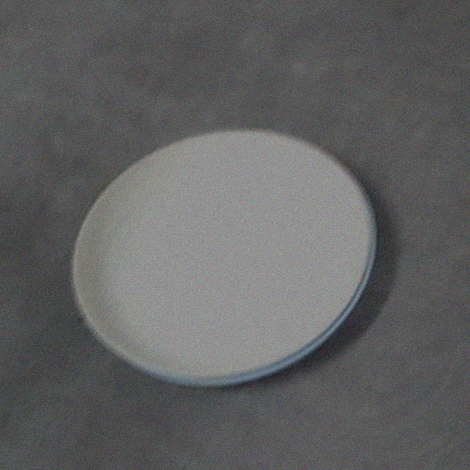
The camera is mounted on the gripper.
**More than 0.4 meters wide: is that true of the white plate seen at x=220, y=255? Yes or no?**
no

